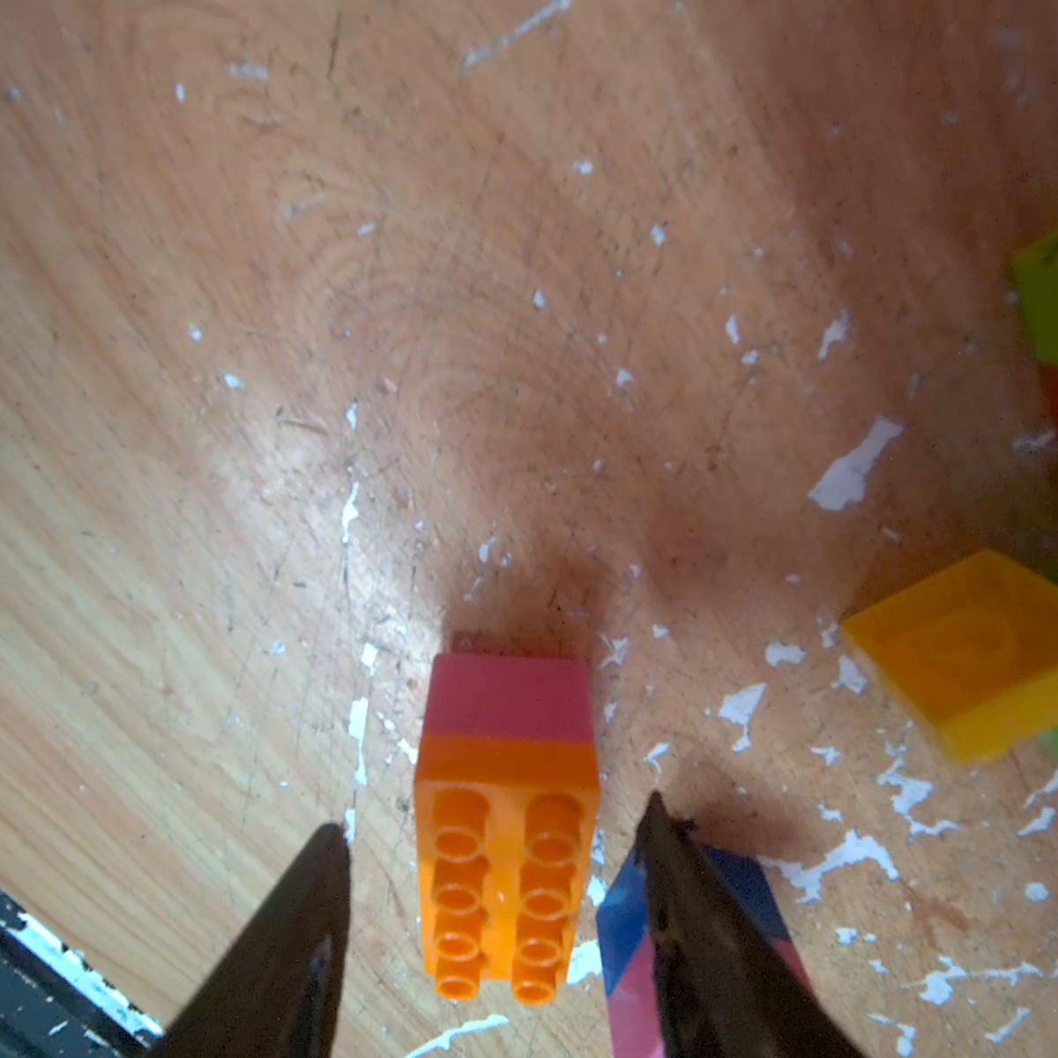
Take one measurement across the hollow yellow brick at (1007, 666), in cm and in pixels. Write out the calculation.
Real span ~ 3.3 cm
Opposite edges: (957, 562), (1040, 733)
Span in pixels = sqrt((1040 - 957)**2 + (733 - 562)**2) = 190 px
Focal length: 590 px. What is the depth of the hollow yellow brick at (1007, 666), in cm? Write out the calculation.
Distance from the camera = focal length * real span / span in pixels = 590 * 3.3 / 190 = 10.2 cm
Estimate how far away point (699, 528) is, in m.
0.119
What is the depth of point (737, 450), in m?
0.114
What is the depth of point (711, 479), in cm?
11.6
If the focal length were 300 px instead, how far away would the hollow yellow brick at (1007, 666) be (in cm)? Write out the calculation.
Distance from the camera = focal length * real span / span in pixels = 300 * 3.3 / 190 = 5.2 cm
